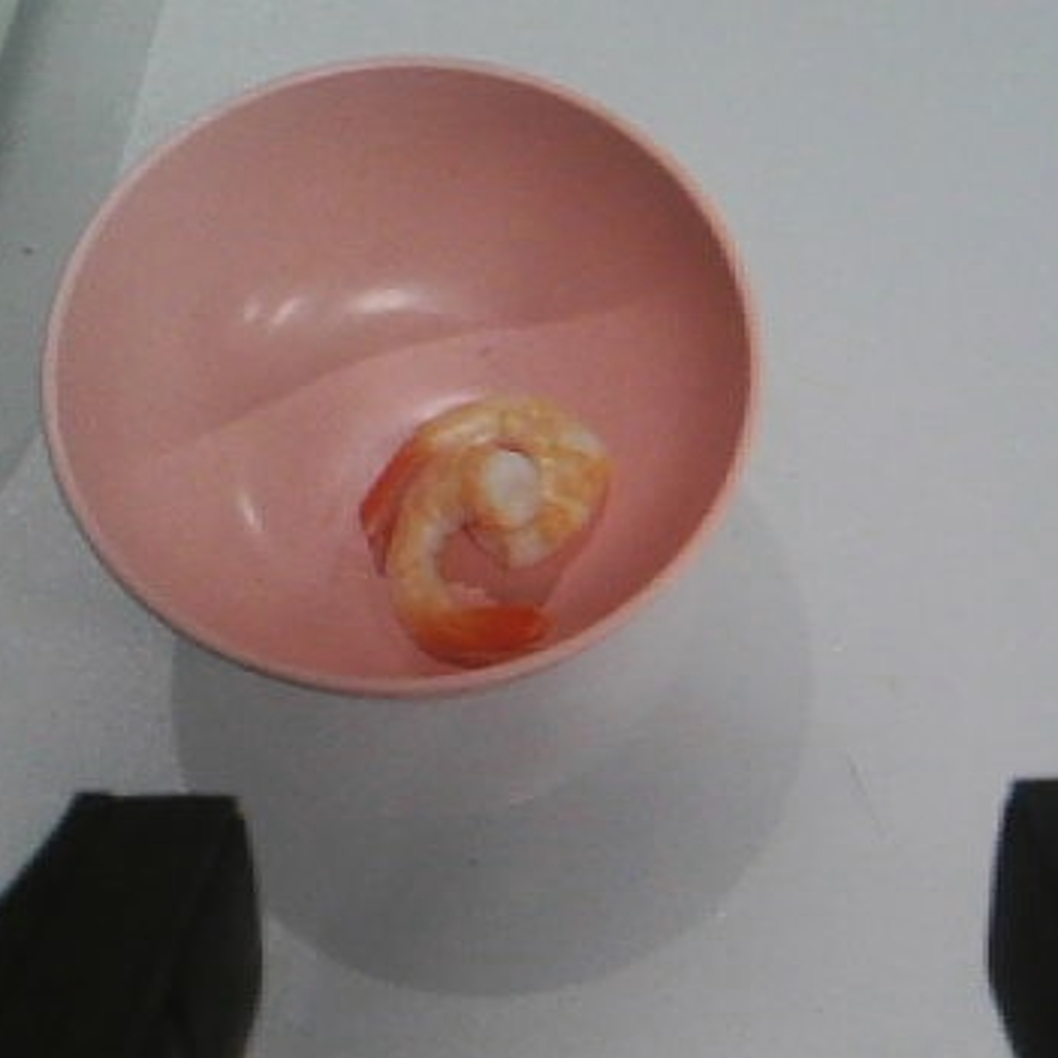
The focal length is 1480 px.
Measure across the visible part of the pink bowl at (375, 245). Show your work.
Actual size ≈ 13.4 cm
Edge pixels: (46, 378), (755, 378)
Size in the image = 755 - 46 = 709 px
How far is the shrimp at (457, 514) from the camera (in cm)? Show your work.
Actual size ≈ 4.3 cm
Edge pixels: (377, 481), (553, 554)
Size in the image = √((553 - 377)² + (554 - 481)²) = 191 px
Distance = focal length × actual size / size in the image = 1480 × 4.3 / 191 = 33.3 cm
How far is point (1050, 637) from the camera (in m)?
0.330
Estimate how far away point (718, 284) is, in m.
0.300
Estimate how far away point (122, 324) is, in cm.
29.7
